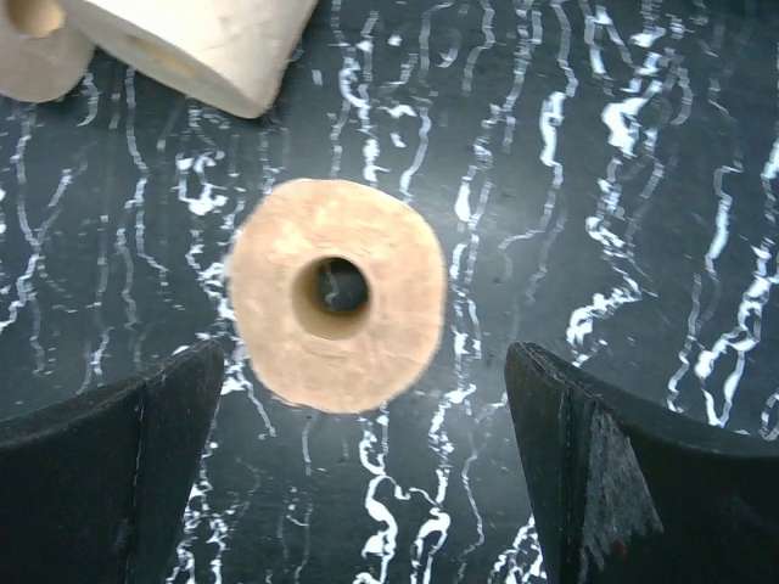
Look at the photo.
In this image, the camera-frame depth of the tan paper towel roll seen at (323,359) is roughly 23.6cm.
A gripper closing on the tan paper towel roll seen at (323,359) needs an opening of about 10.4cm.
